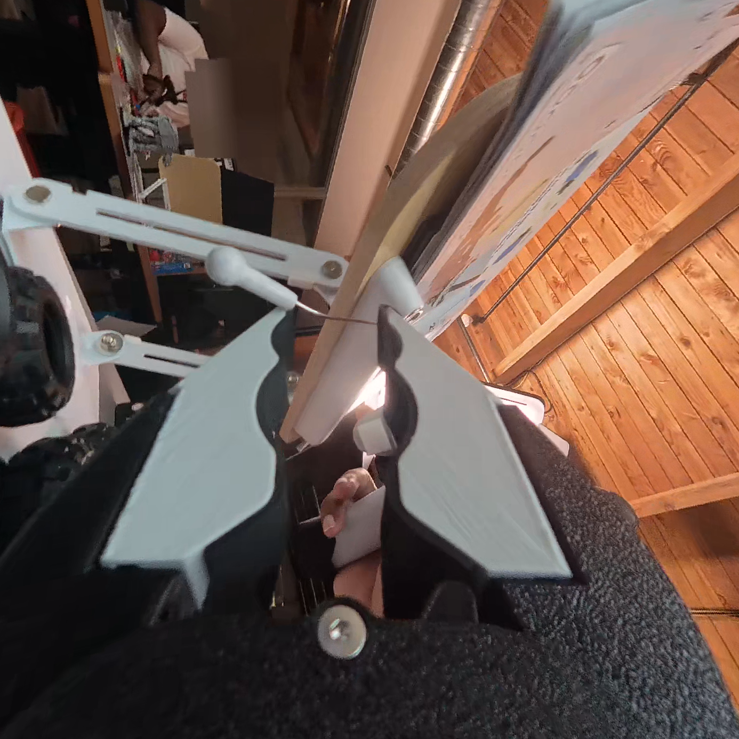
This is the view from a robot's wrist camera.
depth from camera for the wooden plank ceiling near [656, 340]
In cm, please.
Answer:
276.6
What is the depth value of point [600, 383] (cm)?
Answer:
315.1
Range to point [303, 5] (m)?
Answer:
3.092
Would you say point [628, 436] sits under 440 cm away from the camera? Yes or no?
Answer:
Yes
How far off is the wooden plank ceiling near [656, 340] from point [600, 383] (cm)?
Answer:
48.9
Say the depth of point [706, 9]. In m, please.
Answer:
0.141
